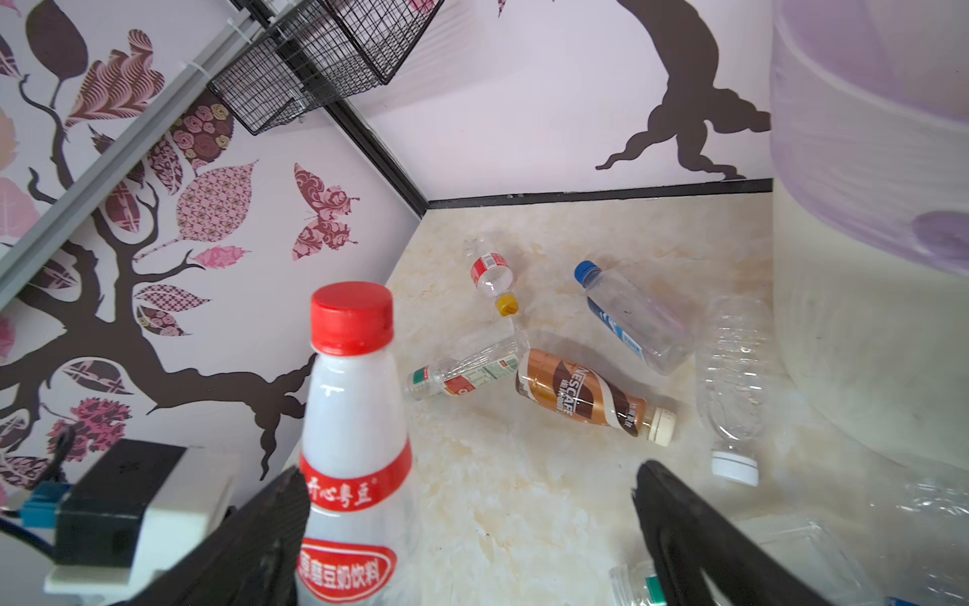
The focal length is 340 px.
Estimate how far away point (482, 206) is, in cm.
74.1
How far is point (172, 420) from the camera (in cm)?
56.0
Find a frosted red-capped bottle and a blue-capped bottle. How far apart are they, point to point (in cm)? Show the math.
Frosted red-capped bottle: pixel (358, 554), depth ≈ 13.4 cm
Blue-capped bottle: pixel (647, 326), depth ≈ 36.5 cm
Offset across the image ≈ 24.2 cm
Depth offset = 36.5 - 13.4 = 23.1 cm
Straight-line distance = sqrt(offset across the image^2 + depth offset^2) = sqrt(24.2^2 + 23.1^2) = 33.5 cm
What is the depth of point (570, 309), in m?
0.483
